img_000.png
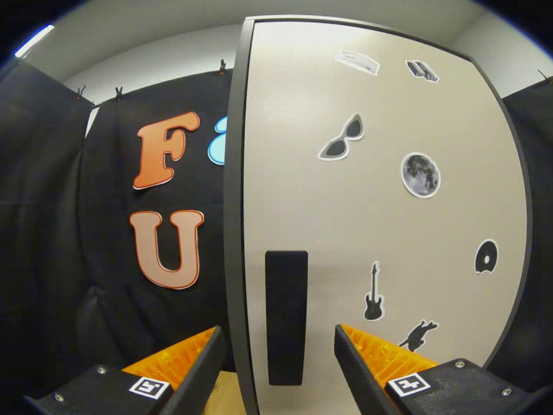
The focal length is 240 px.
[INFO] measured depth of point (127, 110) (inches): 31.6
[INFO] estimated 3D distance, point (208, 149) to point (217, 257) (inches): 15.9
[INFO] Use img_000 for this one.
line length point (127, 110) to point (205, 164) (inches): 21.6
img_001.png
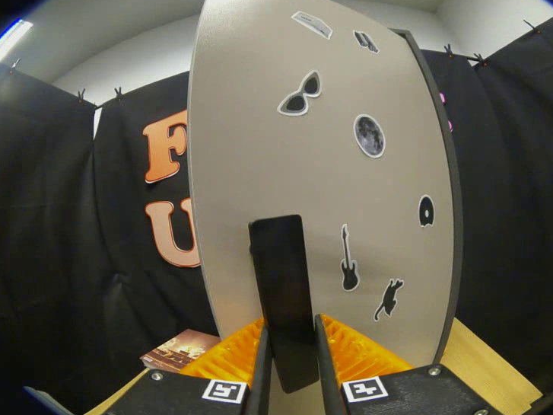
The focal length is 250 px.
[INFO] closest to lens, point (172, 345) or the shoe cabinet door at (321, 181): shoe cabinet door at (321, 181)
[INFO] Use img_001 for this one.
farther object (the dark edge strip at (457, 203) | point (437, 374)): dark edge strip at (457, 203)
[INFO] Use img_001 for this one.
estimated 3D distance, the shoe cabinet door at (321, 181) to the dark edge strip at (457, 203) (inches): 9.9
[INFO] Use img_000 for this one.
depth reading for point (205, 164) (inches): 28.9
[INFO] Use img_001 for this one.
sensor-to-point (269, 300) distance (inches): 5.8
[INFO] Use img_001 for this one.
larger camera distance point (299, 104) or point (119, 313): point (119, 313)
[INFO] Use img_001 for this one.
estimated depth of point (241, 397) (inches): 2.5
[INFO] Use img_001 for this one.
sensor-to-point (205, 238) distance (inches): 5.6
